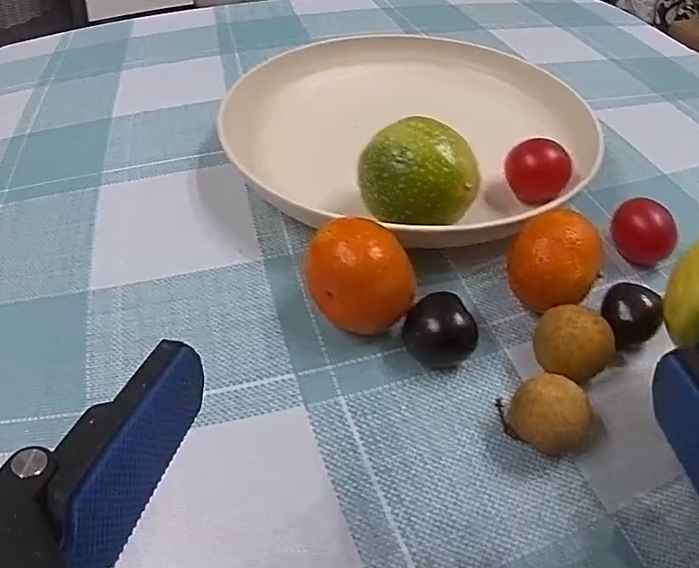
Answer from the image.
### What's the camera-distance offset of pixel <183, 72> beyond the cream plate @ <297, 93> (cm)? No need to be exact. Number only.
5

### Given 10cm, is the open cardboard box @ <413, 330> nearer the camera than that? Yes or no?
no open cardboard box in this image

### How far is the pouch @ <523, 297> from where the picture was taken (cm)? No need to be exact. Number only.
no pouch visible

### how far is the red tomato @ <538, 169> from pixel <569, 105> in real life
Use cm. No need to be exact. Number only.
8

